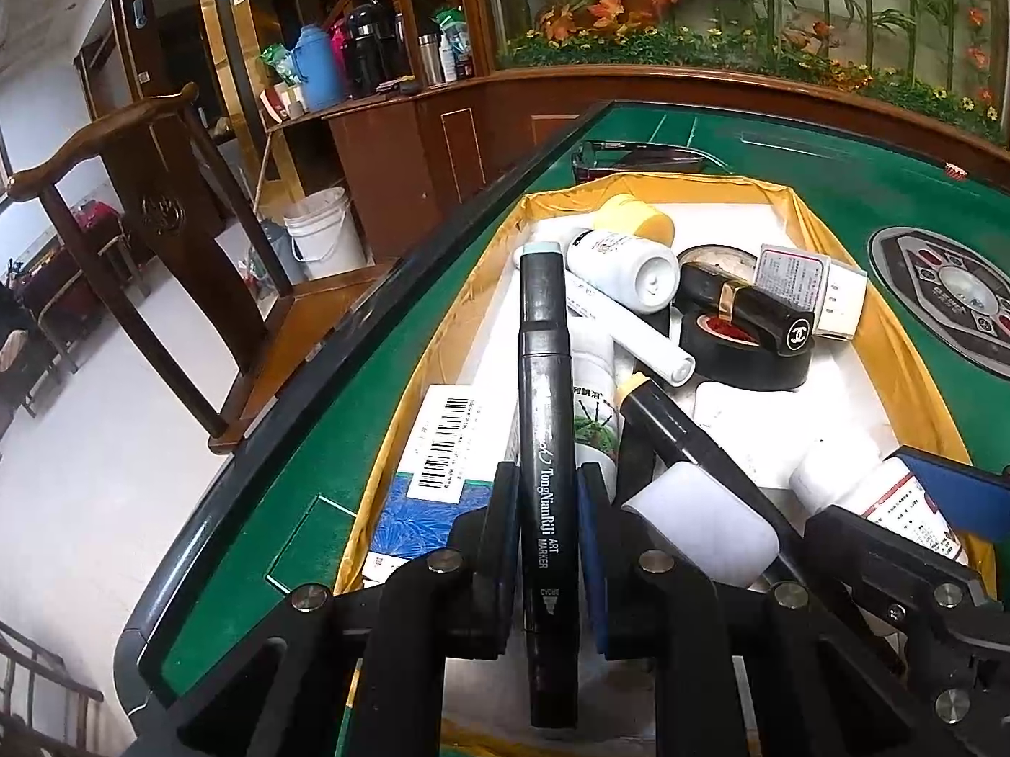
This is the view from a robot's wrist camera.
Q1. When passing the black art marker at (544, 368) over to the black tape roll at (739, 361), does the object travel rightward in the photo?
A1. yes

Q2. Is `depth(the wooden chair at (176, 245)) - depth(the black art marker at (544, 368))` positive or negative?
A2. positive

Q3. Which half of the photo, right or left, would you crop off to keep the black lipstick at (746, 307)?
A3. left

Q4. Of the two ends of the x-interval covering the wooden chair at (176, 245) and the black lipstick at (746, 307), which, left or right, is set by the black lipstick at (746, 307)?
A4. right

Q5. Using screen coordinates where y increases downward, is the dy needed to move a cursor from the wooden chair at (176, 245) to the black art marker at (544, 368) positive or negative?
A5. positive

Q6. Suppose the black tape roll at (739, 361) got nudged directly away from the black art marker at (544, 368). Would it move to the left or right in the image?
A6. right

